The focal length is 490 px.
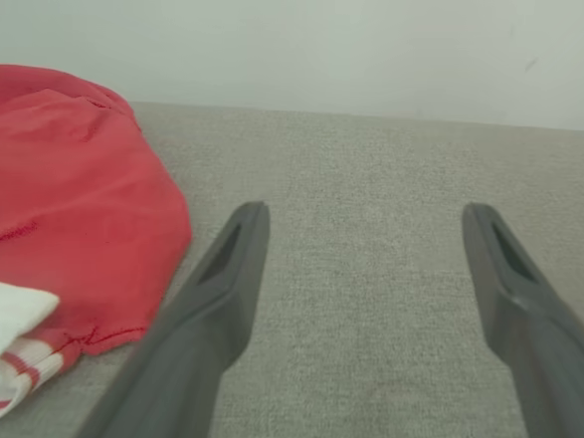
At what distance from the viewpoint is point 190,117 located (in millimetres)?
368

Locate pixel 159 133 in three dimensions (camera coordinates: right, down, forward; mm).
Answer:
(-89, -59, 340)

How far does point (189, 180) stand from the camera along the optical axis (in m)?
0.284

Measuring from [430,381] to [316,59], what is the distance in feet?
1.410

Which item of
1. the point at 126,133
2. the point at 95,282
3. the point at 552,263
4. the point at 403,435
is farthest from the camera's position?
the point at 126,133

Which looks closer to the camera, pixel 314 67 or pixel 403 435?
pixel 403 435

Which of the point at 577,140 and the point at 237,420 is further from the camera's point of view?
the point at 577,140

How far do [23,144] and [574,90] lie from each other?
1.852ft

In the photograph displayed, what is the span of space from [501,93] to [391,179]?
342mm

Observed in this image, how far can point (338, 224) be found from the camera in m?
0.250

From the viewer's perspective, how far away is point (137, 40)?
1.737 ft

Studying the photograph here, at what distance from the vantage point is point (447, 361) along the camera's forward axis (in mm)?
183

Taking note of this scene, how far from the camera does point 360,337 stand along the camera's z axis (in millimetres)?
193

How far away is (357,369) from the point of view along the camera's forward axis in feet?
0.596

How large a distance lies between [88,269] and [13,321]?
1.39 inches

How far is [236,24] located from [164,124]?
21.6 centimetres

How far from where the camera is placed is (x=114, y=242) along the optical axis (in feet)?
0.695

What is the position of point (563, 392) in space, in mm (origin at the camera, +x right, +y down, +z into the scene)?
(38, 24, 64)

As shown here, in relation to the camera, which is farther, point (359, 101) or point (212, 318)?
point (359, 101)

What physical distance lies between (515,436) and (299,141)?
0.744 ft

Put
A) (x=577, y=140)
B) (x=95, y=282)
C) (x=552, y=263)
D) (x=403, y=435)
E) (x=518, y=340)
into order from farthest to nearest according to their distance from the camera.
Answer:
(x=577, y=140) → (x=552, y=263) → (x=95, y=282) → (x=403, y=435) → (x=518, y=340)

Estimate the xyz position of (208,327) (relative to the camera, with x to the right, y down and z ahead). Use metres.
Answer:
(-0.013, 0.017, 0.080)

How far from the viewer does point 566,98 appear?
54.2 cm
